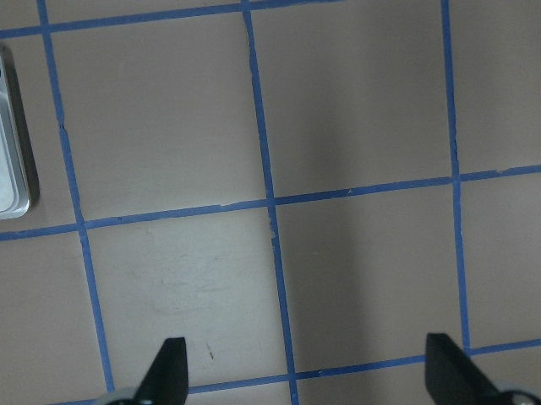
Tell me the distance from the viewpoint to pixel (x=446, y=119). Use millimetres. 493
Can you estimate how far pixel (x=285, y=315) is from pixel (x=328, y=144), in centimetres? 23
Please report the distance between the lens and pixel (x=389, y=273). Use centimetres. 51
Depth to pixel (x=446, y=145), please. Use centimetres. 50
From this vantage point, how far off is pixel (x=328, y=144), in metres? 0.50
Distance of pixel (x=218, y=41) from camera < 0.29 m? no
